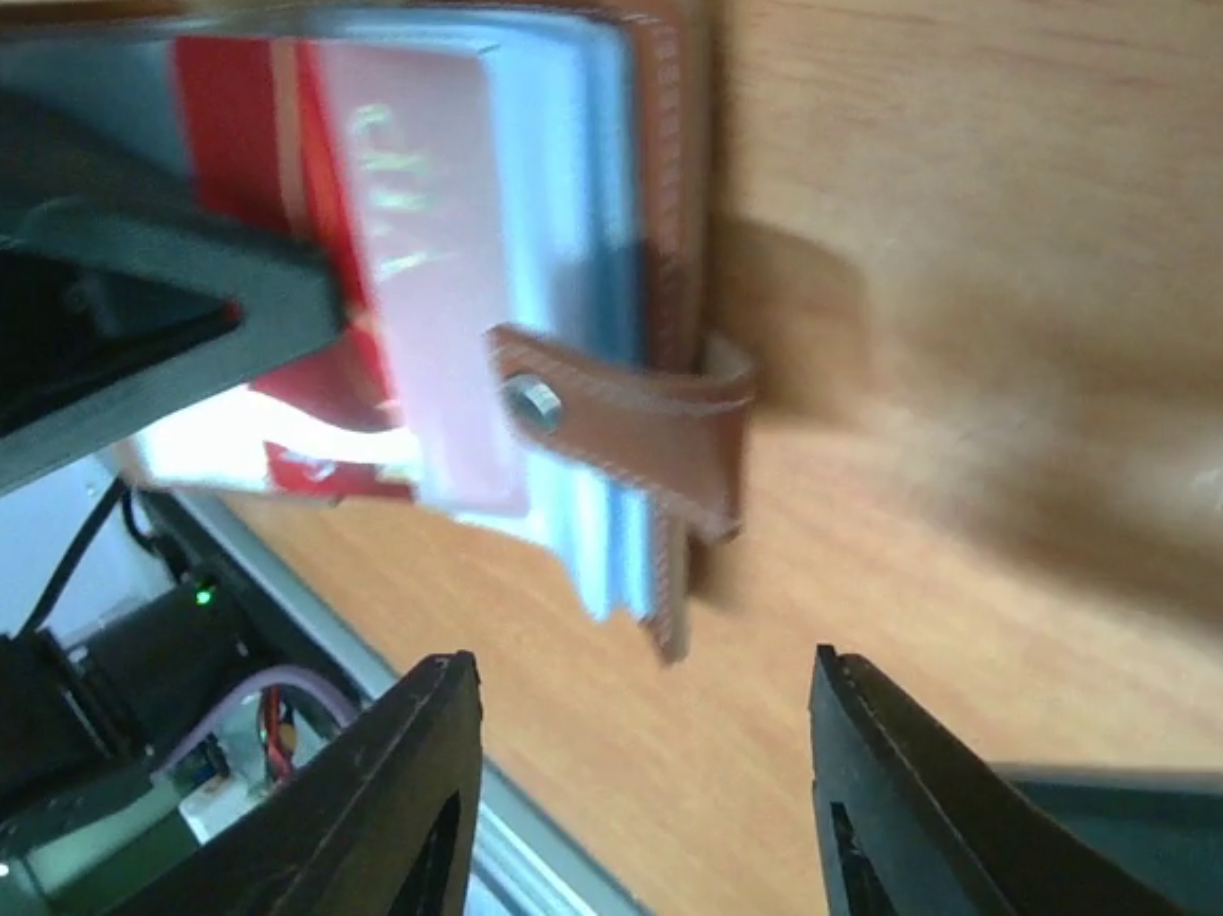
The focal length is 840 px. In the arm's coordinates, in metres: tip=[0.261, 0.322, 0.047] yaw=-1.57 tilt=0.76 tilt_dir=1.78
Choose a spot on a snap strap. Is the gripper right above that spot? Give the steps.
Snap strap: pixel (625, 419)
Where the gripper would land: (824, 533)
Gap right in the image ≈ -0.018 m
Gap up in the image ≈ 0.022 m
Image right, in the arm's axes = (cos(yaw), sin(yaw)) = (cos(-1.57), sin(-1.57)) = (0.001, -1.000)
Image up, in the arm's axes = (-sin(yaw), cos(yaw)) = (1.000, 0.001)
Move = gap right × image right + gap up × image up = -0.018 × (0.001, -1.000) + 0.022 × (1.000, 0.001) = (0.022, 0.018) m
Target = tip + move = (0.261, 0.322) + (0.022, 0.018) = (0.283, 0.340) m
Distance to move = √(0.022² + 0.018²) = 0.028 m
Lined up (within 0.02 m)? 0.028 ≥ 0.02, so no
